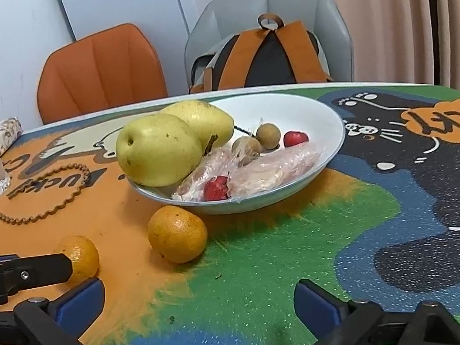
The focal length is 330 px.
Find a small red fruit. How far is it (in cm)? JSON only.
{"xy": [291, 138], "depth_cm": 29.3}
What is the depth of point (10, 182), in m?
0.487
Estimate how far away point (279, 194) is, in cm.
22.2
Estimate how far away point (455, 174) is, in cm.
23.0
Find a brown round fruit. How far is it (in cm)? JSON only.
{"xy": [267, 134], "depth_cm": 31.4}
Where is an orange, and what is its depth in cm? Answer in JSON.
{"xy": [178, 233], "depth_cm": 22.2}
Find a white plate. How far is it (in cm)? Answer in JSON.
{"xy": [306, 115], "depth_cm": 32.1}
